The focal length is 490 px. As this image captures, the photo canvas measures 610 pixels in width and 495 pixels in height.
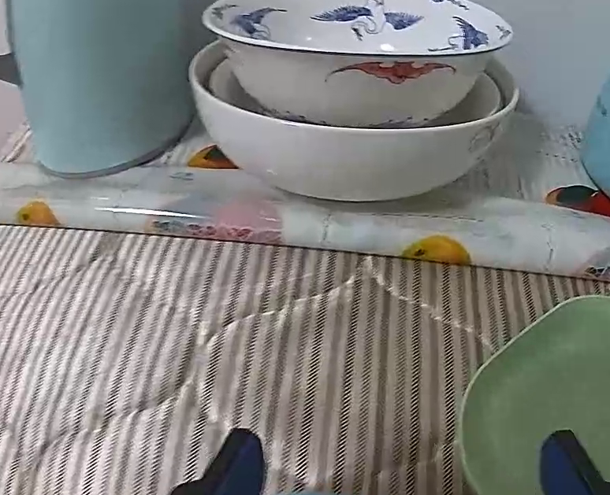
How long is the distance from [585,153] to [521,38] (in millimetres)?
112

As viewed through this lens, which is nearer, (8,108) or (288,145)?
(288,145)

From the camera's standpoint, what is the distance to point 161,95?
312mm

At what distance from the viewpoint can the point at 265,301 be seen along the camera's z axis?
0.811ft

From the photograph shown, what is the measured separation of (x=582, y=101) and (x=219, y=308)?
0.350 metres

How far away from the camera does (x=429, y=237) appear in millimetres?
249

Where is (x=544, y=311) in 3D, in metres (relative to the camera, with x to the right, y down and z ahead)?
(0.130, 0.033, 0.239)

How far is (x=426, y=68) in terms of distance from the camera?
0.210 meters

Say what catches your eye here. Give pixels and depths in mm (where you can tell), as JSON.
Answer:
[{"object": "bigger white bowl", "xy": [354, 152], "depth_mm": 218}, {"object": "fruit-print mat", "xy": [330, 222], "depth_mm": 256}, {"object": "teal thermos jug", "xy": [94, 26], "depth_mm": 251}, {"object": "crane-pattern bowl", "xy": [358, 49]}]

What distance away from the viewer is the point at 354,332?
0.233 meters

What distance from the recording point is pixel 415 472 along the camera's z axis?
0.605 feet

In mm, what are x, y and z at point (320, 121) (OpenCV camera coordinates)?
(6, -63, 238)

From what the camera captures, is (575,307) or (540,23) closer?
(575,307)

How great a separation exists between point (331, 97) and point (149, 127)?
15.1cm

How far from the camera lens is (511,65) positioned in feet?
1.196

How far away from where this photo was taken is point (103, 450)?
0.639 ft

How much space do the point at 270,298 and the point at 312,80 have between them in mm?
110

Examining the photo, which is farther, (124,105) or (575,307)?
(124,105)
